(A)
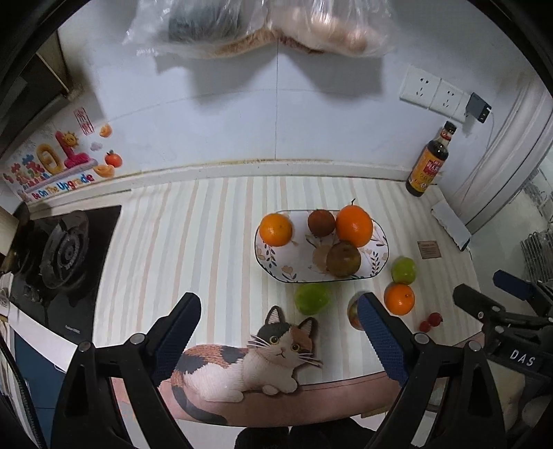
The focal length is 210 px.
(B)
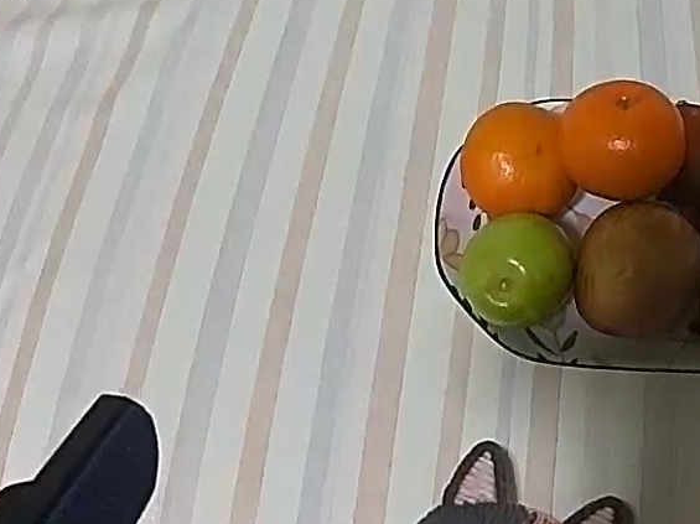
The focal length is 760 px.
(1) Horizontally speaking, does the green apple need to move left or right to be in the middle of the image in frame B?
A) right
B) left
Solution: B)
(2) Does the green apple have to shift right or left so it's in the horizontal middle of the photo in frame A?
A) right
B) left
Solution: B)
